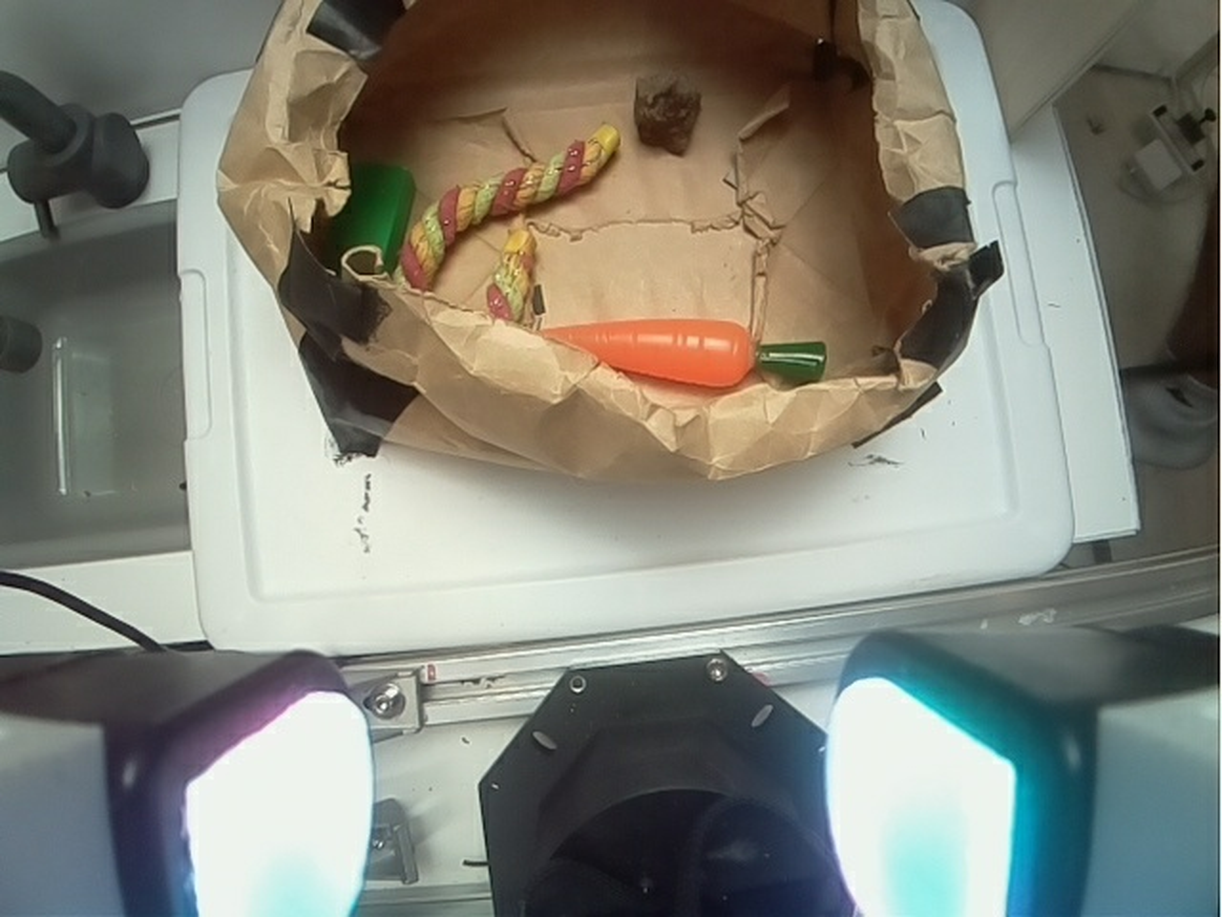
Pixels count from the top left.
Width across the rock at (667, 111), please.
3.0 centimetres
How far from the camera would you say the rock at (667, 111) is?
29.0 centimetres
